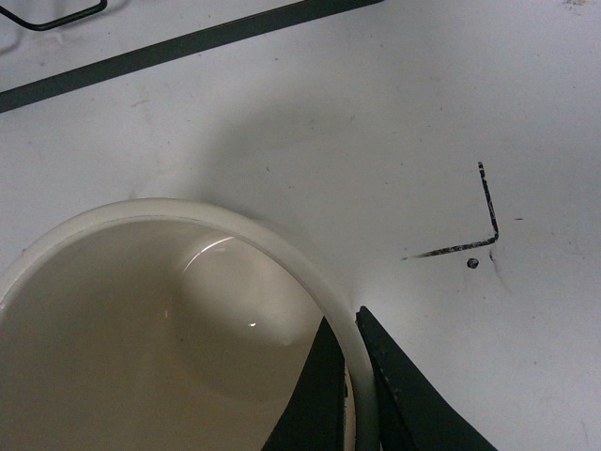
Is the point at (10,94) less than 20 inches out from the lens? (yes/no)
yes

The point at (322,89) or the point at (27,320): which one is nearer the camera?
the point at (27,320)

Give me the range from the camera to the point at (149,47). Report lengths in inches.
7.4 inches

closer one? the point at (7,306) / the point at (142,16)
the point at (7,306)

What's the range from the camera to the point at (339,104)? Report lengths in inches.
6.9 inches

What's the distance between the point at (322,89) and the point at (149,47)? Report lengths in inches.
3.6 inches

